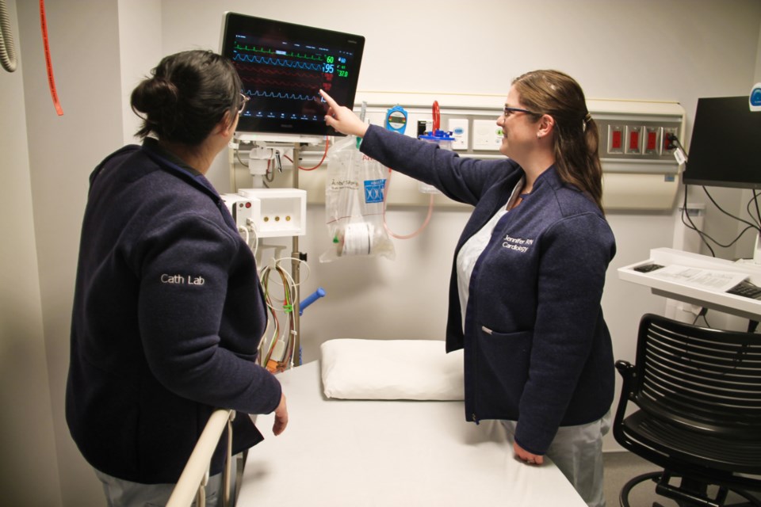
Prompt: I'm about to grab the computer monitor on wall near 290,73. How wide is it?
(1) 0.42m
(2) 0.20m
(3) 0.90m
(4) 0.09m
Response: 1

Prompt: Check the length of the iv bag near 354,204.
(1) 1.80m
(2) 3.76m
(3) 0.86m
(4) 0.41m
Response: 4

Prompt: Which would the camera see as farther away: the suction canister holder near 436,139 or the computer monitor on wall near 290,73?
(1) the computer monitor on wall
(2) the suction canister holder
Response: 2

